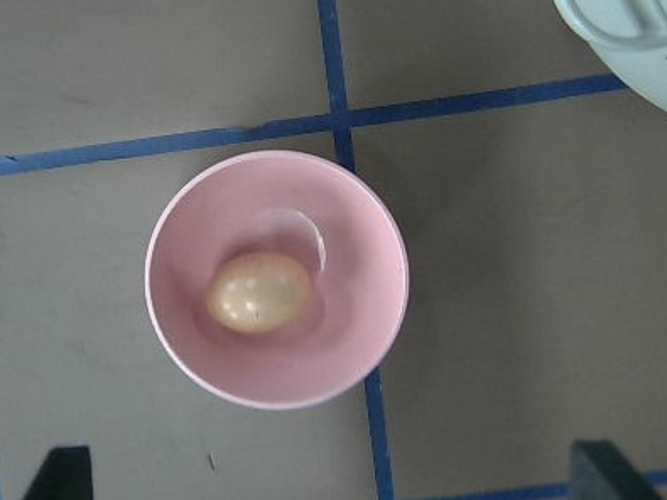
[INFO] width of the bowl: 5 in
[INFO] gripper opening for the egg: 2 in
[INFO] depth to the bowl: 17 in
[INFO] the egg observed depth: 16 in
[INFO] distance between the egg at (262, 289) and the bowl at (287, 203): 2 in
